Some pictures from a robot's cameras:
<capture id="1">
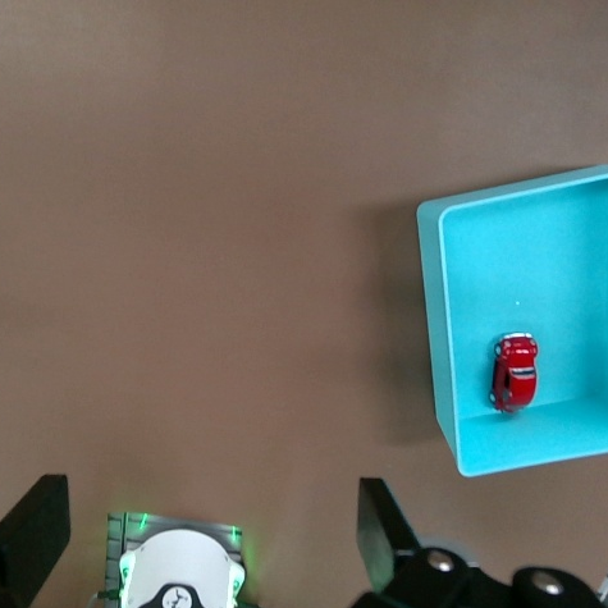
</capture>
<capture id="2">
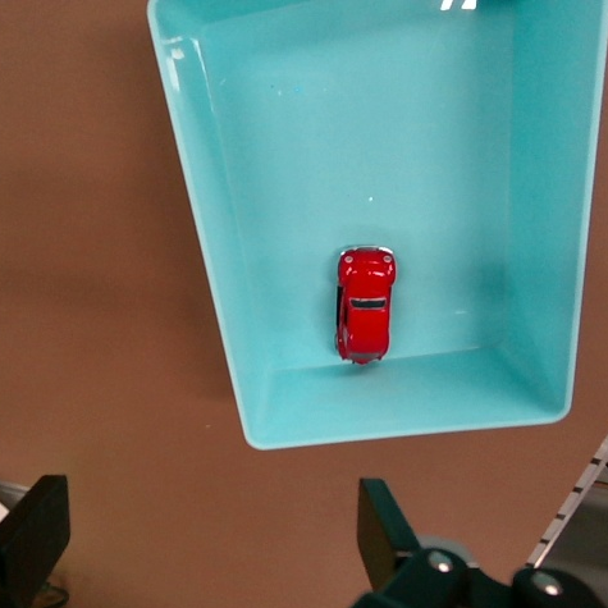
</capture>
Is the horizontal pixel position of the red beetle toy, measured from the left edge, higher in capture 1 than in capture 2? yes
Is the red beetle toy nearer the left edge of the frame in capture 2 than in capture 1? yes
